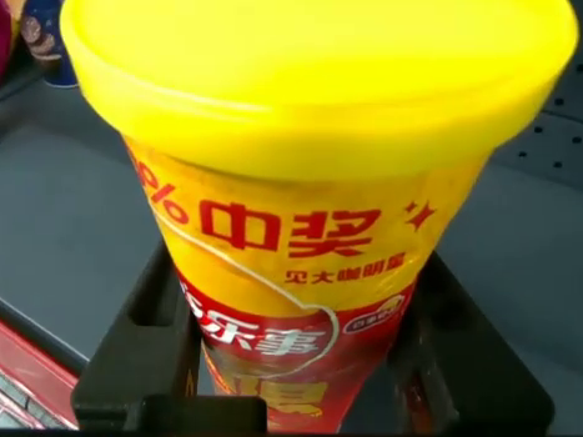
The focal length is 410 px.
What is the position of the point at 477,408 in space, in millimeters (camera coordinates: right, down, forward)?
(30, 31, 69)

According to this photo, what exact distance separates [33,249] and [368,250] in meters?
0.276

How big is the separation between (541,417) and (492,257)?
9.33 inches

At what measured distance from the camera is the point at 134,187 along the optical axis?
307 mm

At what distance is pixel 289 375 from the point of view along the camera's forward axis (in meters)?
0.089

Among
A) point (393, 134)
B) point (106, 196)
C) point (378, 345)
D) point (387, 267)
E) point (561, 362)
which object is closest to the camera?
point (393, 134)

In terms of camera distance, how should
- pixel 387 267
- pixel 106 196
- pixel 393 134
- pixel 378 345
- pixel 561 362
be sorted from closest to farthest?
pixel 393 134, pixel 387 267, pixel 378 345, pixel 561 362, pixel 106 196

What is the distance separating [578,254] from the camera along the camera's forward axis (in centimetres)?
29.6

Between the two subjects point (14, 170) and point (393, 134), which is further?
point (14, 170)

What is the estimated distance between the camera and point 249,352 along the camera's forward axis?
83 mm

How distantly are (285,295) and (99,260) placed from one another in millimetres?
233

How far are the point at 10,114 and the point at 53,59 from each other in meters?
0.065

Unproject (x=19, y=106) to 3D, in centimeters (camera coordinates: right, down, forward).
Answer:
(-25.7, -10.6, 36.5)

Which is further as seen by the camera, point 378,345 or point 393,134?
point 378,345

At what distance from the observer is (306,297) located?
0.220 feet

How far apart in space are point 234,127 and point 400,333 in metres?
0.071

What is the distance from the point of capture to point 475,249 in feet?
0.955

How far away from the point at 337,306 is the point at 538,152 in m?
0.331

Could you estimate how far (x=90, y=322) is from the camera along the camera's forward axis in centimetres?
23.2

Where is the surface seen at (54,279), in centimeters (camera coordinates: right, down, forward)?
(-15.2, 3.9, 24.9)

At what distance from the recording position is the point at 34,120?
1.160ft

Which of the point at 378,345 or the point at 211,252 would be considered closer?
the point at 211,252

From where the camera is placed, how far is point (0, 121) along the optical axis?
1.143ft
